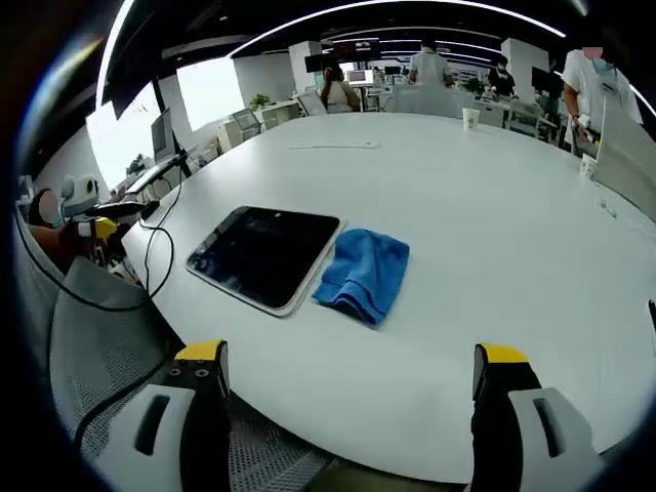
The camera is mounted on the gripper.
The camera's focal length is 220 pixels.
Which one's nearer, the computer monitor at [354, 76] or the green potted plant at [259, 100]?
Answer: computer monitor
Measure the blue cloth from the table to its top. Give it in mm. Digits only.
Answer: 25
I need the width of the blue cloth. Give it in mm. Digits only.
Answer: 78
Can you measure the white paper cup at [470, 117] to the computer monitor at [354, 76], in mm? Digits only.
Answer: 2429
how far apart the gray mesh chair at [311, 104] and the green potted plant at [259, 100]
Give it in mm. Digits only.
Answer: 2628
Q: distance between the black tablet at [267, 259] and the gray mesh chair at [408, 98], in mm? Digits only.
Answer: 1104
